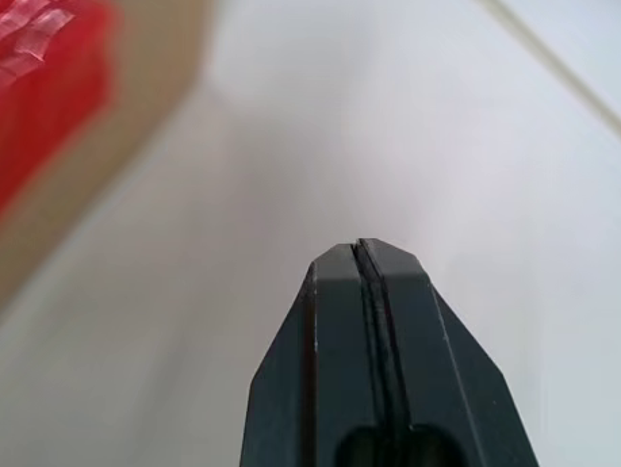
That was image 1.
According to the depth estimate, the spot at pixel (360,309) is 3 inches from the camera.
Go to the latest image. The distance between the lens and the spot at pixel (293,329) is 3 inches.
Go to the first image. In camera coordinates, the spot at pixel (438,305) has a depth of 3 inches.
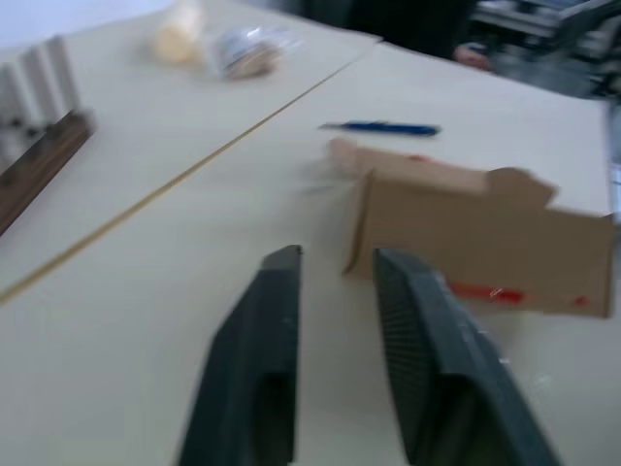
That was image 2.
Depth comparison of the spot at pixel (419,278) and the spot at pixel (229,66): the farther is the spot at pixel (229,66).
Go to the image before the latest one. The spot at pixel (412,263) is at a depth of 3 inches.
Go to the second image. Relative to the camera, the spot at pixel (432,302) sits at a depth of 3 inches.
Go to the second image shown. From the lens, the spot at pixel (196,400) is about 2 inches away.
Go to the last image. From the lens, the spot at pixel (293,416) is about 3 inches away.
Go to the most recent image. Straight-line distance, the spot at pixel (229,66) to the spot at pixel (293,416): 20 inches.
